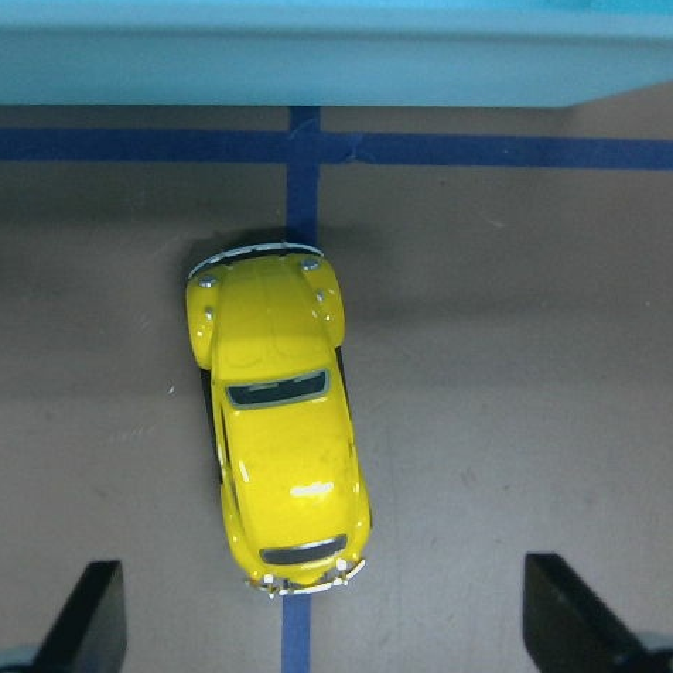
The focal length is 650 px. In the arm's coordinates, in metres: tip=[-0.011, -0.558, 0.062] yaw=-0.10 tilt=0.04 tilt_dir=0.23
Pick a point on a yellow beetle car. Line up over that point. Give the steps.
Yellow beetle car: at (262, 301)
Spot straight below the gripper: (307, 524)
Error right in the picture ≈ -0.013 m
Error up in the picture ≈ 0.065 m
Picture right, in the arm's axes = (cos(yaw), sin(yaw)) = (cos(-0.10), sin(-0.10)) = (0.995, -0.100)
Picture up, in the arm's axes = (-sin(yaw), cos(yaw)) = (0.100, 0.995)
Move = error right × picture right + error up × picture up = -0.013 × (0.995, -0.100) + 0.065 × (0.100, 0.995) = (-0.006, 0.066) m
Target = tip + move = (-0.011, -0.558) + (-0.006, 0.066) = (-0.017, -0.492) m
Distance to move = √((-0.006)² + 0.066²) = 0.066 m
Already lined up (within 0.02 m)? 0.066 ≥ 0.02, so no
